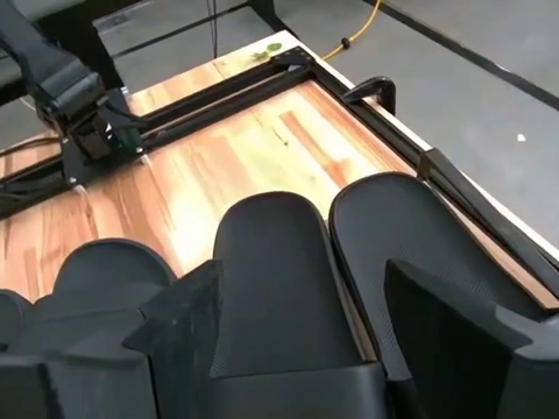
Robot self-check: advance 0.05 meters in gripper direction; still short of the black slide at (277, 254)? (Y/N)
Y
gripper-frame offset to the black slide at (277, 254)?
left by 0.007 meters; down by 0.052 meters; forward by 0.115 meters
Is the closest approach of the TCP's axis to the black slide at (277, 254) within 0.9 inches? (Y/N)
N
